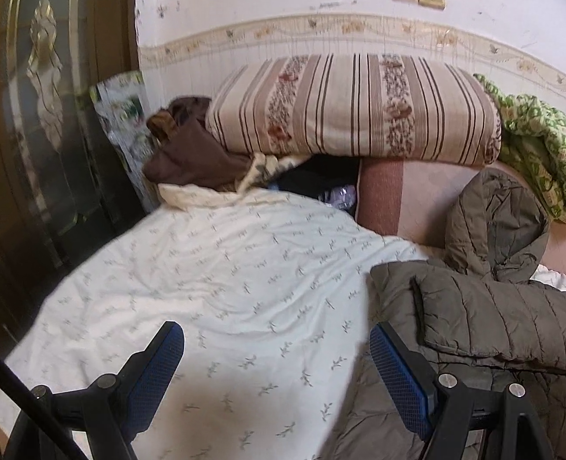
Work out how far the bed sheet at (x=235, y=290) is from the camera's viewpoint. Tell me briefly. Its depth is about 446mm.
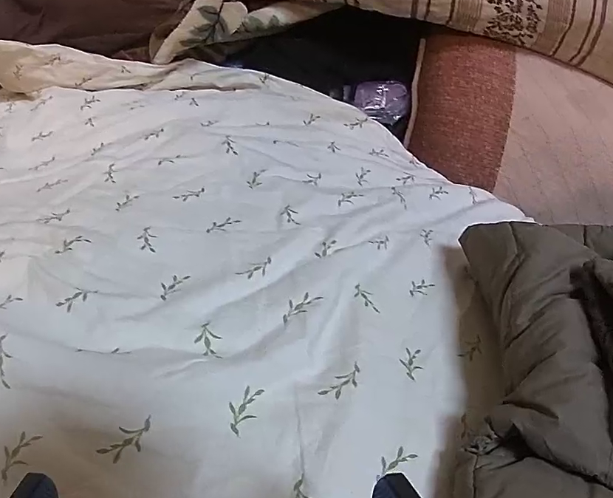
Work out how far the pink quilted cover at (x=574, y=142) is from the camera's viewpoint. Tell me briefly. Its depth is about 451mm.
